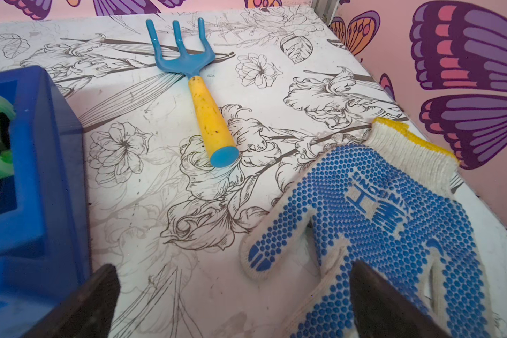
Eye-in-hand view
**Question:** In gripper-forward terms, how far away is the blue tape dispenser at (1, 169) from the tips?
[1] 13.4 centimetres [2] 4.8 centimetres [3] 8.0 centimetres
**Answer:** [2]

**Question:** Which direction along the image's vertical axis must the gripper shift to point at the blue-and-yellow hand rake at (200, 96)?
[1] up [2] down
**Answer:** [1]

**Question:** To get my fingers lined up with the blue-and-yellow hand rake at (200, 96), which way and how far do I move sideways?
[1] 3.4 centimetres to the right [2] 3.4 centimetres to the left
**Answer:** [2]

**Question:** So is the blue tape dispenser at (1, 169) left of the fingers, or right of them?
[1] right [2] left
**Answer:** [2]

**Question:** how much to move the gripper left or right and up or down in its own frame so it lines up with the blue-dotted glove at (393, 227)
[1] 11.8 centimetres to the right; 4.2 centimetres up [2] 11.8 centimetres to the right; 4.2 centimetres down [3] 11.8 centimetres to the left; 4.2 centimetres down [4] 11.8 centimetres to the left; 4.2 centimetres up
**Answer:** [2]

